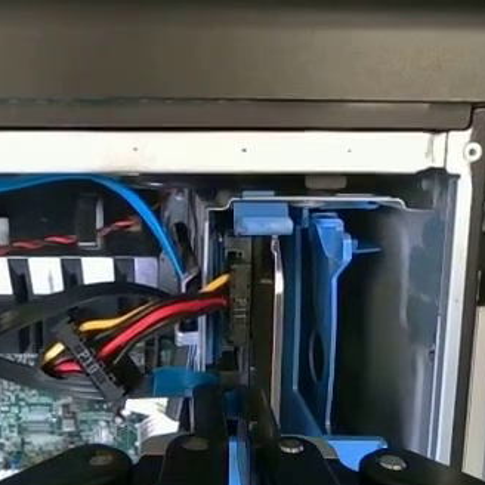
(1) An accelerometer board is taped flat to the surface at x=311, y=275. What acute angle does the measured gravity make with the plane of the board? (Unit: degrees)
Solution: ~20 degrees
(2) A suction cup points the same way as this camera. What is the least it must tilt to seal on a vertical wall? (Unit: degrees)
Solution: ~79 degrees
